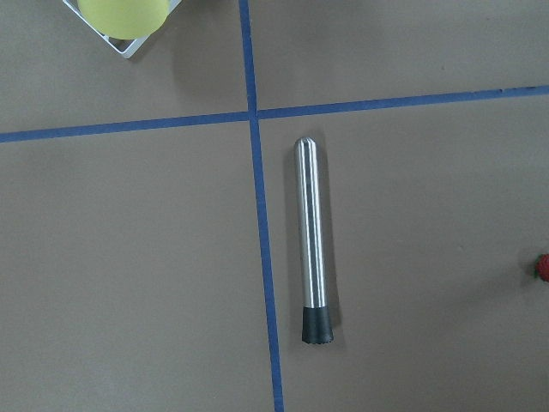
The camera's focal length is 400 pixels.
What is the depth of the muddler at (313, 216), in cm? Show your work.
True size ≈ 20.6 cm
Edges: (310, 137), (318, 343)
Size in the image = sqrt((318 - 310)^2 + (343 - 137)^2) = 206 px
Distance from the camera = focal length * true size / size in the image = 400 * 20.6 / 206 = 40.0 cm
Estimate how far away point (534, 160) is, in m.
0.42
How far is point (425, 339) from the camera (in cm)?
41.9
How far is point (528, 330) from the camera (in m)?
0.42
